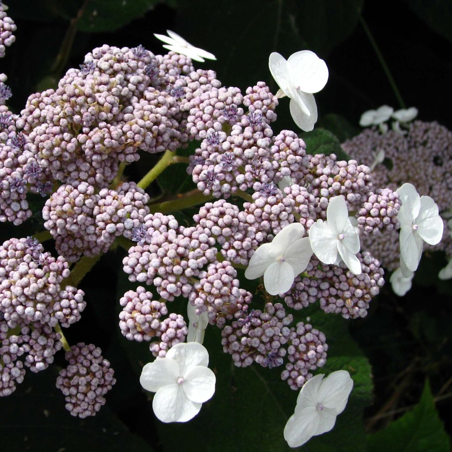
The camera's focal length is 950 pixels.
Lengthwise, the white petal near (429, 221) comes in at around 0.7 inches.
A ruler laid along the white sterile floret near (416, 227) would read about 1.2 inches.
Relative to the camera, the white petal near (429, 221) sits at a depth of 12.7 inches.
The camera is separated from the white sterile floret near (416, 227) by 12.5 inches.
